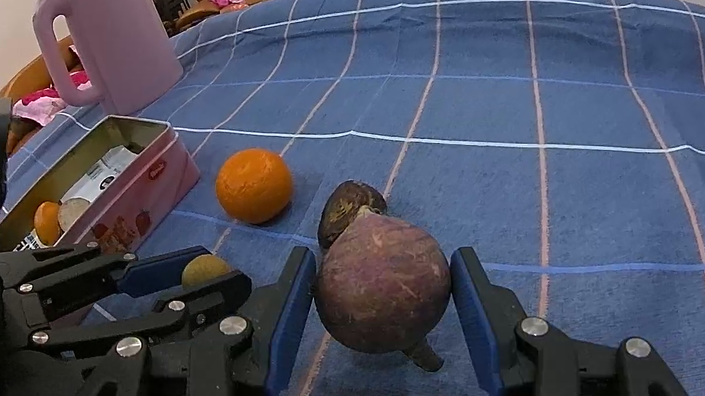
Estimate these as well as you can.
Query: How wide does the hand have to open to take the mottled brown-and-purple fruit @ 384,281, in meters? Roughly is fine.
Result: 0.04 metres
Query: In this picture, how far from the camera is the dark brown fruit @ 351,196, in meters? Roughly is fine.
Result: 0.18 metres
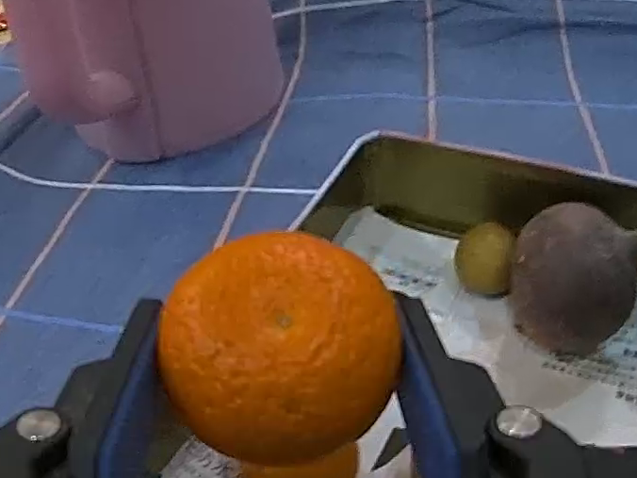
Query: How wide does the hand have to open to take the orange @ 282,333, in meters? Roughly is fine.
Result: 0.04 metres
Query: In this picture, how far from the camera is the orange @ 282,333, in meters? Roughly is fine.
Result: 0.09 metres
